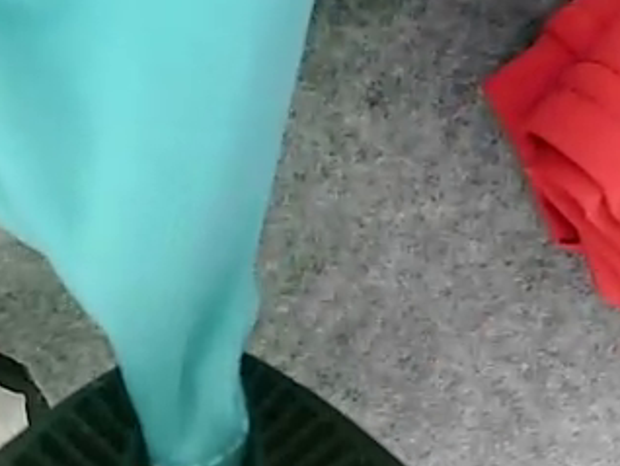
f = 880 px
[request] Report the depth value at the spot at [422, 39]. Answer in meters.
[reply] The camera is 0.200 m from the spot at [422, 39].
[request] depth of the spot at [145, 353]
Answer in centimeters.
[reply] Approximately 11.2 cm.
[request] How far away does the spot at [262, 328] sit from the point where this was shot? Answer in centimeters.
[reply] Estimated at 23.1 cm.
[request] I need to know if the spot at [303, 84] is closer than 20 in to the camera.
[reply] Yes.
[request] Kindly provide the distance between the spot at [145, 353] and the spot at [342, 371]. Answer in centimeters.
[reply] Just about 13.1 cm.
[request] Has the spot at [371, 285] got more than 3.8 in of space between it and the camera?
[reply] Yes.
